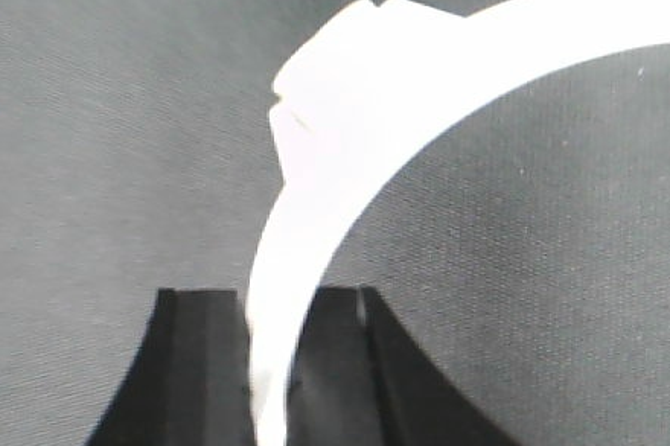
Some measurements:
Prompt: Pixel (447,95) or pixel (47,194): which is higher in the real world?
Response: pixel (447,95)

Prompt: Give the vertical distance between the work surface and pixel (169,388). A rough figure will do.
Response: 20 cm

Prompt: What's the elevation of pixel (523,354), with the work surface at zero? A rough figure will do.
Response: 0 cm

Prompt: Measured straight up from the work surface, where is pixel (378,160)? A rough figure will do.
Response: 19 cm

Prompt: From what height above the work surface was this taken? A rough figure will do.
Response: 29 cm

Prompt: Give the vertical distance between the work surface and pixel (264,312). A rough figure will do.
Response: 18 cm

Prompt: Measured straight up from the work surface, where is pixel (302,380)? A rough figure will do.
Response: 19 cm

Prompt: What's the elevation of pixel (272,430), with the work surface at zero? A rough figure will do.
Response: 19 cm

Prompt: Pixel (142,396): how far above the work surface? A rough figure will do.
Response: 20 cm

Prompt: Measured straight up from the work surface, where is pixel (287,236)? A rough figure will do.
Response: 18 cm

